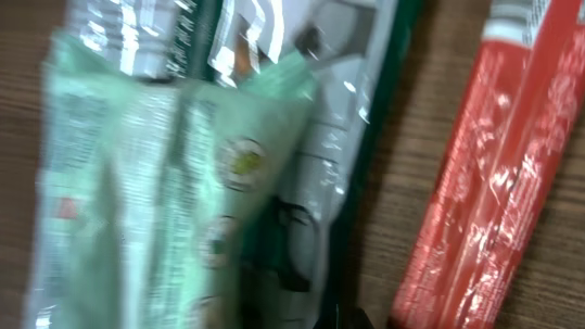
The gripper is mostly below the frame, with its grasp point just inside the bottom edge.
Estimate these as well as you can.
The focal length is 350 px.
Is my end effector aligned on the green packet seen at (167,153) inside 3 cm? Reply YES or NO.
NO

